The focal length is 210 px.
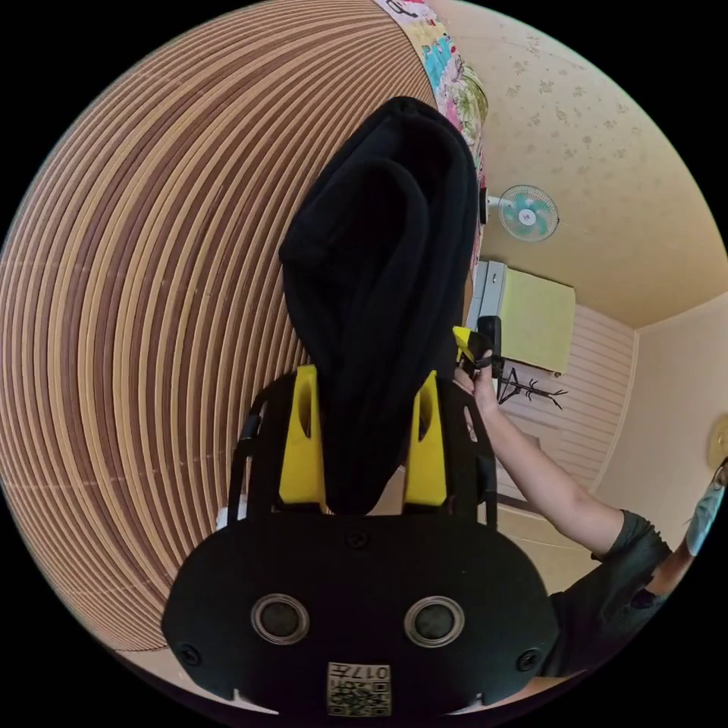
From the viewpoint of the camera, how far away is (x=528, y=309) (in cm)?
186.4

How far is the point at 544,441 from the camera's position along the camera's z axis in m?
2.021

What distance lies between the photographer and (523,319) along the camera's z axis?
6.236 ft

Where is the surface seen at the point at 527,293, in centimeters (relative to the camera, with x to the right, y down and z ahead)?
(172.1, -84.2, 184.2)

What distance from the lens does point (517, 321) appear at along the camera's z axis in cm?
193.4

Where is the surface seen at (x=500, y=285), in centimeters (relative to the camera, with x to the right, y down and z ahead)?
(139.3, -90.5, 188.6)

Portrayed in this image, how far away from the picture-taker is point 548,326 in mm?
1765

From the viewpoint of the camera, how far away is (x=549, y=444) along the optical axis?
1977 millimetres

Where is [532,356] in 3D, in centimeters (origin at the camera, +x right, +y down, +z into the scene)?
(177.7, -16.9, 190.4)

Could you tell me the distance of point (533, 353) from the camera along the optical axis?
1.898 metres

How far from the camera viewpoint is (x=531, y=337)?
74.28 inches

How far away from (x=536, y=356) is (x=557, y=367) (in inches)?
11.12

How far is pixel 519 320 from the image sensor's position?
192.8cm
